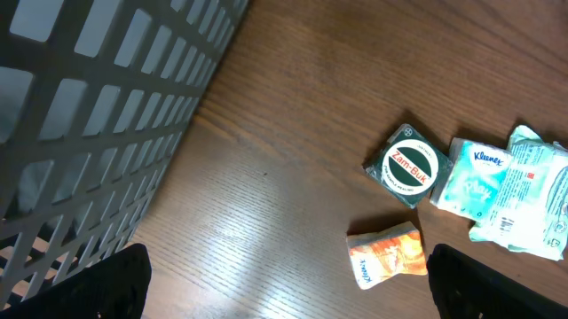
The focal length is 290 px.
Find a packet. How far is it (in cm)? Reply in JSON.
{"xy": [385, 252], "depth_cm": 28.8}
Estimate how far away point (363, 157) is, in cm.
31.4
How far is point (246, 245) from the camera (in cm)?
33.4
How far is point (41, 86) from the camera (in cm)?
10.0
